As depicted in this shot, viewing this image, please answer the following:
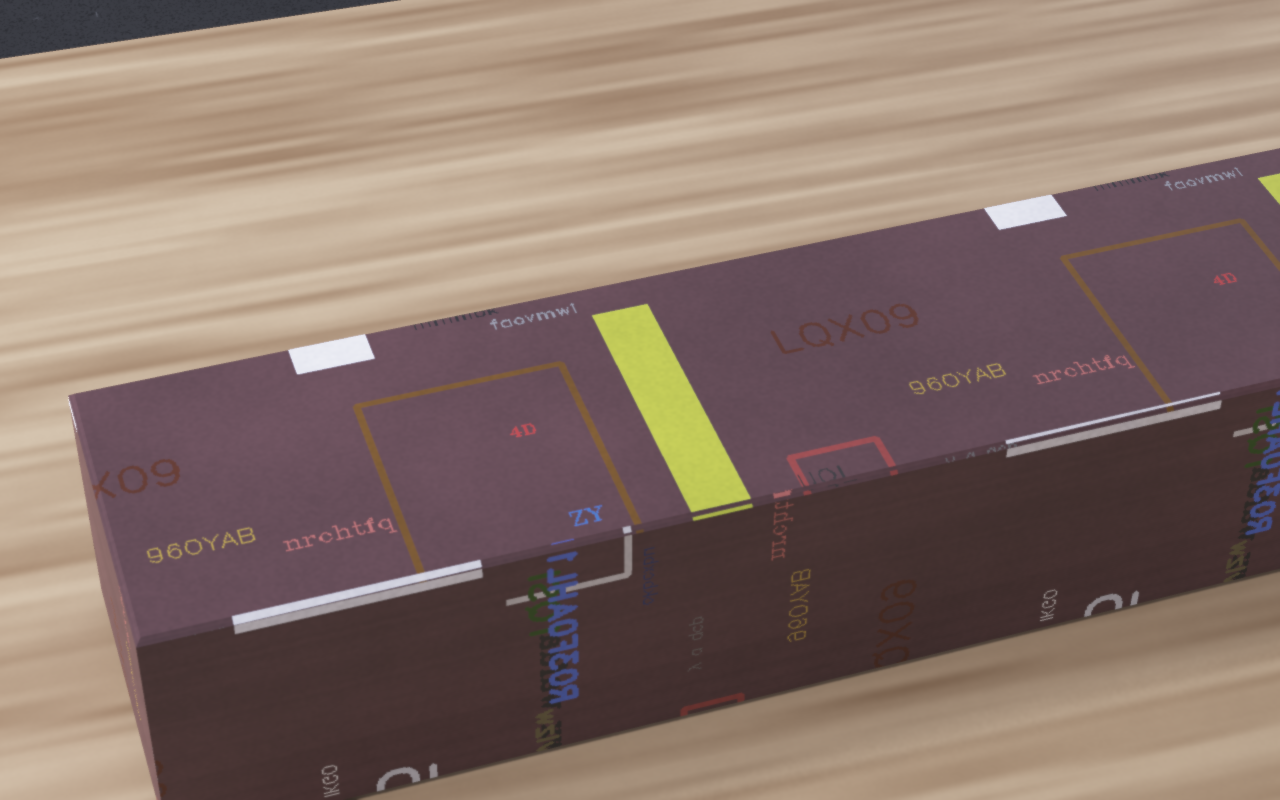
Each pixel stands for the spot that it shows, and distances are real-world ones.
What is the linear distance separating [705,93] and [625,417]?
135 mm

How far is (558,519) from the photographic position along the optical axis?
1.117 feet

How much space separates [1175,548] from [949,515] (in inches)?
1.57

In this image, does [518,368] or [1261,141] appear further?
[1261,141]

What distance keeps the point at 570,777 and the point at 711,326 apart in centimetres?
6.4

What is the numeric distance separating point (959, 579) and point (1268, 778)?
0.159 ft

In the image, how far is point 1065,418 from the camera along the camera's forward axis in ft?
1.168

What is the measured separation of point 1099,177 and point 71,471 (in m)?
0.179

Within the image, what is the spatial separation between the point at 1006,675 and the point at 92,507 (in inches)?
4.97

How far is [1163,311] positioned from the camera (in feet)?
1.223

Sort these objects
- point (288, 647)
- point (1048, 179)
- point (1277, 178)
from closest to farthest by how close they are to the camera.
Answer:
point (288, 647), point (1277, 178), point (1048, 179)

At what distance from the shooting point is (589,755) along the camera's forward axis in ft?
1.186

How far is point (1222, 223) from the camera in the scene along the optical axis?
388 mm

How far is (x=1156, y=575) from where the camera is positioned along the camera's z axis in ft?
1.246

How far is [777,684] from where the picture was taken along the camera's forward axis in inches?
14.49

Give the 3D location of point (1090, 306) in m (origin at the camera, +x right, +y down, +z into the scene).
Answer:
(0.062, -0.013, 0.373)

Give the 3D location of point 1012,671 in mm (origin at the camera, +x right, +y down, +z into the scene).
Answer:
(52, 38, 374)

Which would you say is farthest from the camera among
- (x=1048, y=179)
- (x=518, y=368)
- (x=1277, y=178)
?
(x=1048, y=179)

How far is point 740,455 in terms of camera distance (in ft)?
1.148

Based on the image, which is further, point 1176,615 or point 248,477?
point 1176,615

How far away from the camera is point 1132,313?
37.2 cm

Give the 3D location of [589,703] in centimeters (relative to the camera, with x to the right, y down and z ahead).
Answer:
(-0.7, 4.0, 35.8)

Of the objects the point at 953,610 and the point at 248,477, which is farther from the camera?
the point at 953,610
